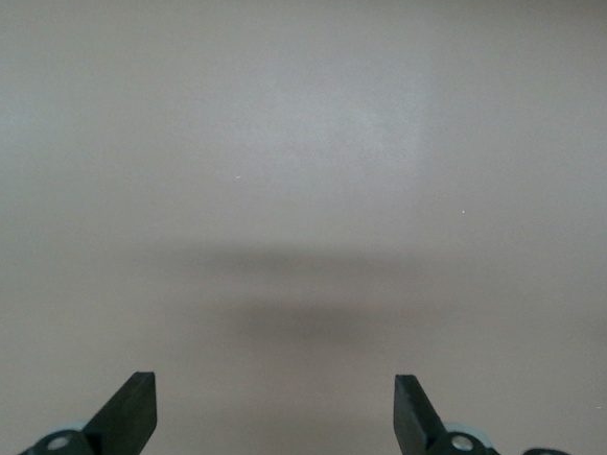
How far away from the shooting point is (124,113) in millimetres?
492

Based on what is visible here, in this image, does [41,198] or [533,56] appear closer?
[533,56]

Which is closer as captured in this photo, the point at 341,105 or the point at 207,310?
the point at 341,105

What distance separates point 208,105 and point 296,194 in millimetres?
150

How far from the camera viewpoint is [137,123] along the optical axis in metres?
0.493

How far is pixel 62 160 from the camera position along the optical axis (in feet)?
1.646

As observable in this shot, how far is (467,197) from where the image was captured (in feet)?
1.613

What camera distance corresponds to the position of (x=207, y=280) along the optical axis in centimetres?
51.4

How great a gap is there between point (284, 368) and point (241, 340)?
0.219 feet

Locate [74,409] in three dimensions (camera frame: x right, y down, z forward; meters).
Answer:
(-0.310, 0.248, 0.542)

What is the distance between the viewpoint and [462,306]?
50.8 centimetres

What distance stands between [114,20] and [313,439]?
58.5cm

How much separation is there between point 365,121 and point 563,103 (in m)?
0.234

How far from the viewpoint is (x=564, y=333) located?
508mm

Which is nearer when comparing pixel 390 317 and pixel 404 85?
pixel 404 85

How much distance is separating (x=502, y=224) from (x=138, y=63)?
48.3 cm

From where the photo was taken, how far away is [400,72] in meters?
0.476

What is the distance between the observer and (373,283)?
508 mm

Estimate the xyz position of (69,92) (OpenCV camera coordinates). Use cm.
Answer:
(-28.6, -16.5, 49.1)

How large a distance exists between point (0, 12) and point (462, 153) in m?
0.579

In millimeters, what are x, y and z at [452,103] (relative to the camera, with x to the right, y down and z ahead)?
(177, -147, 479)
